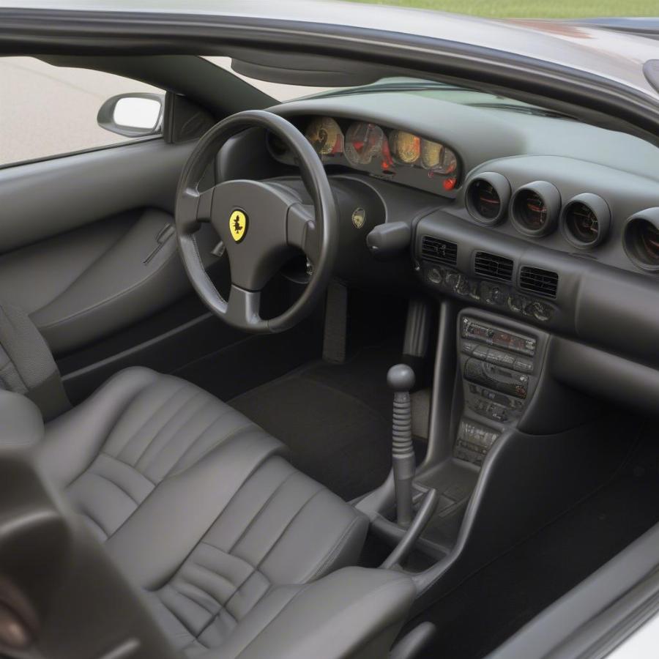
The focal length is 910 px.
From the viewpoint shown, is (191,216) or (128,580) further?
(191,216)

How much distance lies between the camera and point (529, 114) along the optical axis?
2.42 meters

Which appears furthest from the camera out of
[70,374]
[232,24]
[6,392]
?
[70,374]

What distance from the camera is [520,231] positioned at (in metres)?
2.10

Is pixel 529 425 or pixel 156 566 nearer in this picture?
pixel 156 566

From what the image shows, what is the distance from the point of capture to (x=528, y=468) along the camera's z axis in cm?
233

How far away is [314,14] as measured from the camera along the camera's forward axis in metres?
1.31

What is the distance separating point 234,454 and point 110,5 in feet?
3.07

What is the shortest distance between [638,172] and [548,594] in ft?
3.47

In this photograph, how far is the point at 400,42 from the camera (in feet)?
3.98

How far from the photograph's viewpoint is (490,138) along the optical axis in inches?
88.7

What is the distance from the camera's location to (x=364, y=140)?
96.4 inches

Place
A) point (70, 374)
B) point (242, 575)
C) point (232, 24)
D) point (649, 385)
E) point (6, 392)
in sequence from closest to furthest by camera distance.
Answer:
1. point (6, 392)
2. point (232, 24)
3. point (242, 575)
4. point (649, 385)
5. point (70, 374)

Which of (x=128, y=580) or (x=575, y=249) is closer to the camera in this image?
(x=128, y=580)

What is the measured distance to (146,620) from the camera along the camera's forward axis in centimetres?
93

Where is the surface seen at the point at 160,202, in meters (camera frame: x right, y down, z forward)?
(-0.50, -0.38, 2.72)

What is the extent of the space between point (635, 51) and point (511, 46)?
22 cm

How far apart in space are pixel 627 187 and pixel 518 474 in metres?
0.79

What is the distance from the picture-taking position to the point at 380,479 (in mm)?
2748

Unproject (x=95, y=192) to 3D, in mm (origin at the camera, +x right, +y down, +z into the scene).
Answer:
(-663, -389, 2584)

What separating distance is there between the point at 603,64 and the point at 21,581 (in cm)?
91

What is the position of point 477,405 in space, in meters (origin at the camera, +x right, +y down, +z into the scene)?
(0.39, 0.20, 2.41)

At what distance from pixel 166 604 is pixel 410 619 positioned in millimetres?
661
